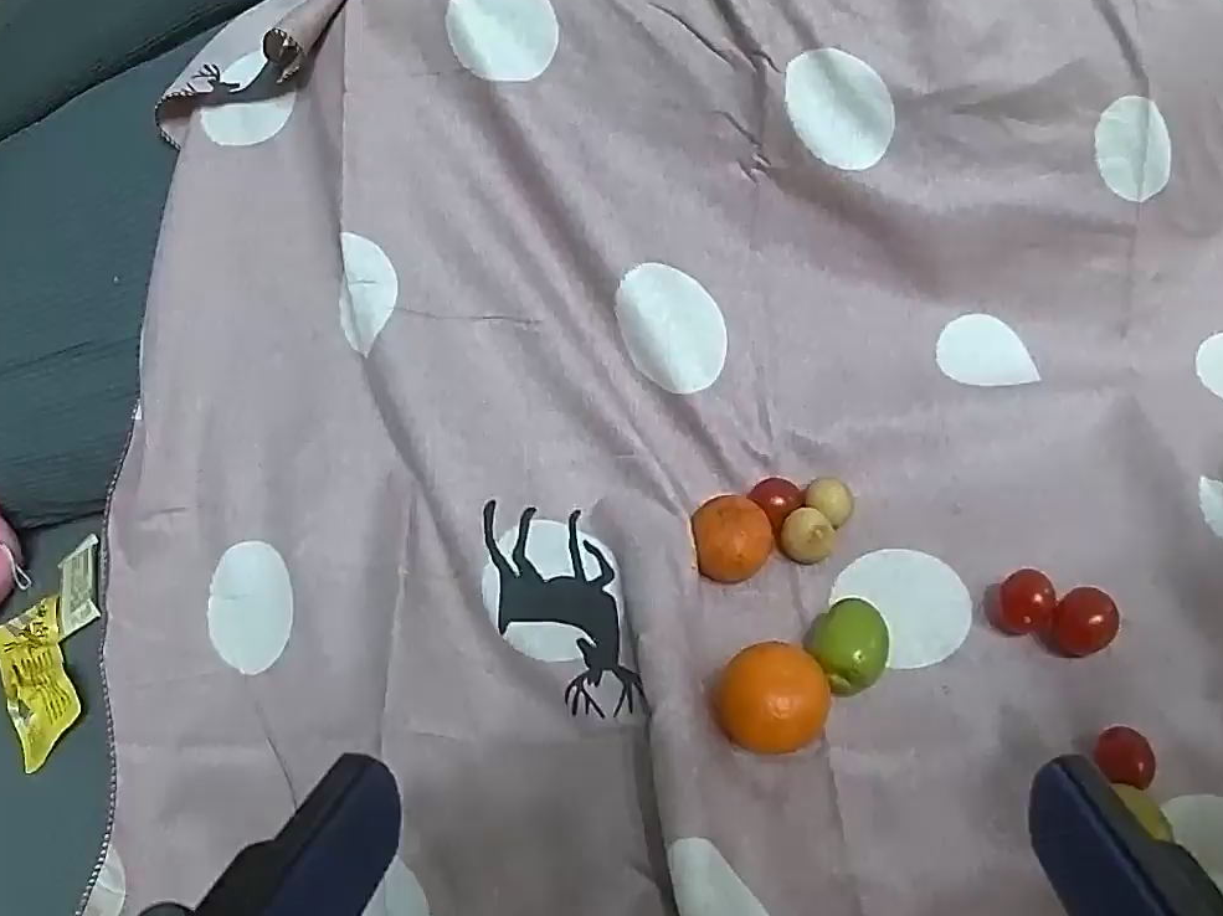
the larger orange at pixel x=772, y=695 - width: 5 centimetres
the green fruit at pixel x=848, y=638 grasp width: 3 centimetres
larger camera distance the pink polka-dot blanket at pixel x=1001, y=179 or the green fruit at pixel x=848, y=638: the pink polka-dot blanket
